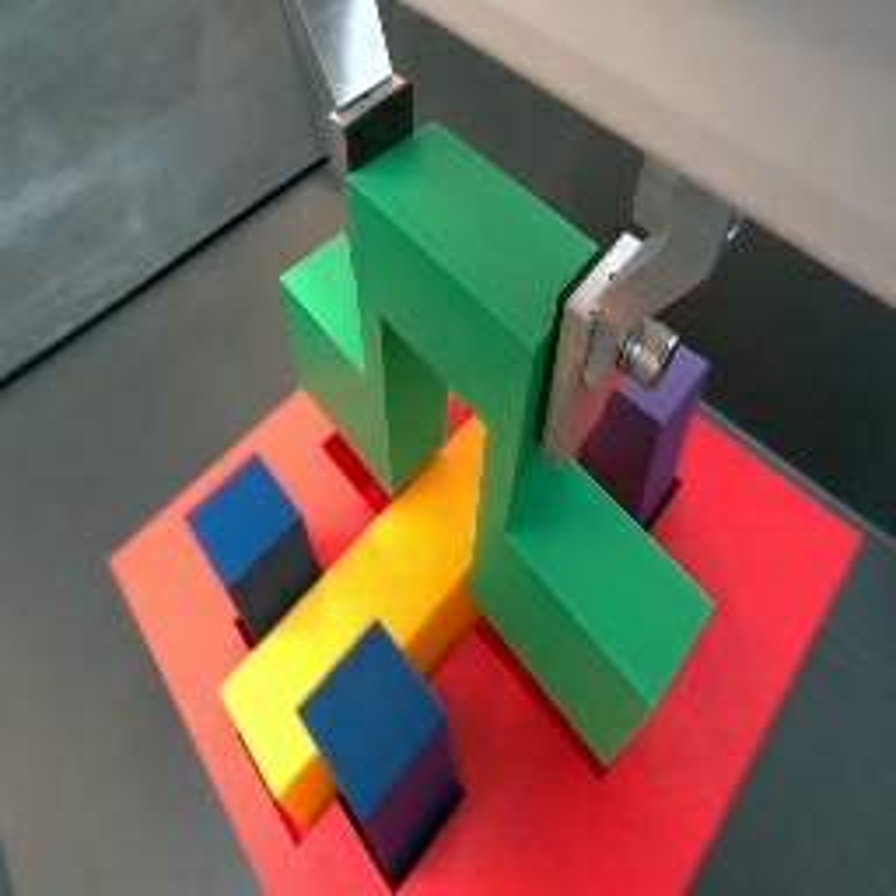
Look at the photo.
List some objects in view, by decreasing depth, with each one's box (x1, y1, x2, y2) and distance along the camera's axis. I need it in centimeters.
- purple block: [581, 346, 710, 525], 20.5 cm
- yellow block: [220, 420, 483, 826], 19.9 cm
- red square board: [112, 392, 858, 896], 18.2 cm
- blue block: [189, 455, 318, 640], 18.1 cm
- blue block: [298, 623, 458, 886], 14.6 cm

